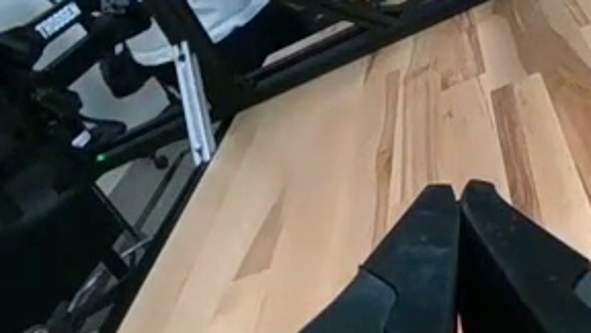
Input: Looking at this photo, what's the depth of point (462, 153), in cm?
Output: That's 48.0 centimetres.
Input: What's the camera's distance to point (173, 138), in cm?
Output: Maybe 87.9 centimetres.
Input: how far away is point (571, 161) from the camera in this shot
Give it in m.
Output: I'd say 0.402 metres.
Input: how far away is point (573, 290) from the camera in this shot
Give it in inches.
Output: The depth is 2.7 inches.
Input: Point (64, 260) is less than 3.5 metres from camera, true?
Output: Yes
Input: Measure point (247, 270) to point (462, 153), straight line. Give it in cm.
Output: My estimate is 17.9 centimetres.
